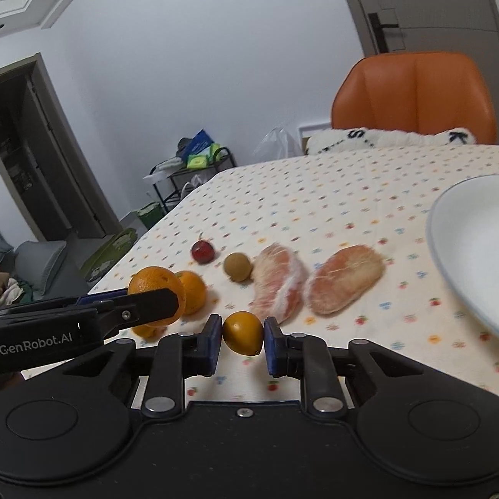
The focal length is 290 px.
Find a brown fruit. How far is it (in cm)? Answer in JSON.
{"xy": [237, 265], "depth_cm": 25.2}
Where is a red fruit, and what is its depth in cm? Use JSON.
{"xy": [203, 251], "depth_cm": 30.0}
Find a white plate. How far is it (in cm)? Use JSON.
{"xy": [478, 222], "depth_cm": 18.6}
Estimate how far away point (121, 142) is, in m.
2.221
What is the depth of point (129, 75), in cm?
175.5
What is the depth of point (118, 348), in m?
0.085
